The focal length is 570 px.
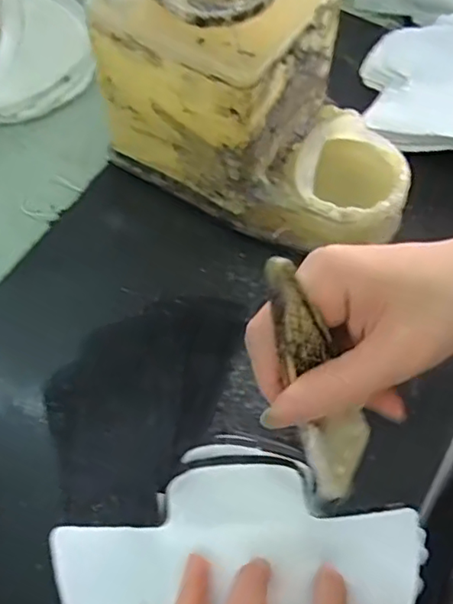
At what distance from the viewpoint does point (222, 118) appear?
1.085 feet

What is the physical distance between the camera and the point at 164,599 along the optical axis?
0.847ft

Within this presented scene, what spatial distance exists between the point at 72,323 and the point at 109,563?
0.514ft

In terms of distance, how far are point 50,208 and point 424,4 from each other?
367 millimetres

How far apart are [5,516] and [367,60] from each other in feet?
1.419

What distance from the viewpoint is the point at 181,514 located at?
0.915 ft

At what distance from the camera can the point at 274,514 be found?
282 mm

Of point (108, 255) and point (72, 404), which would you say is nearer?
point (72, 404)

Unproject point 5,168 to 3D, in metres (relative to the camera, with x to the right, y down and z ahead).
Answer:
(-0.178, -0.106, 0.471)

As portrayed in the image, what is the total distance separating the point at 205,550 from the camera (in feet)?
0.892

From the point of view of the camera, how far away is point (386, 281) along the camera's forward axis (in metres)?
0.224

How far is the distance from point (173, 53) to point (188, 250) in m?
0.122

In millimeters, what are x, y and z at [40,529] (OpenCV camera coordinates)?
(-102, 125, 298)

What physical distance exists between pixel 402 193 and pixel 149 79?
16.5 cm

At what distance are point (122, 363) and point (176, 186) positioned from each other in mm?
137

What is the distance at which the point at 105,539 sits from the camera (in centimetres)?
27.5

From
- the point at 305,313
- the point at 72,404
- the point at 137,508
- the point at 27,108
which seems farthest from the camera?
the point at 27,108

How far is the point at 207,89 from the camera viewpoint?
323 millimetres

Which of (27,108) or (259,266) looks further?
(27,108)

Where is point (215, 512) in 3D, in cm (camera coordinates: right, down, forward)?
(-0.5, 10.8, 28.1)

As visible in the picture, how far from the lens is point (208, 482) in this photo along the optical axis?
0.287 m

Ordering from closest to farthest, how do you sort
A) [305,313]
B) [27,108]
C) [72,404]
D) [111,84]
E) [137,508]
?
[305,313] → [137,508] → [72,404] → [111,84] → [27,108]

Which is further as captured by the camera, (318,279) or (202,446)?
(202,446)
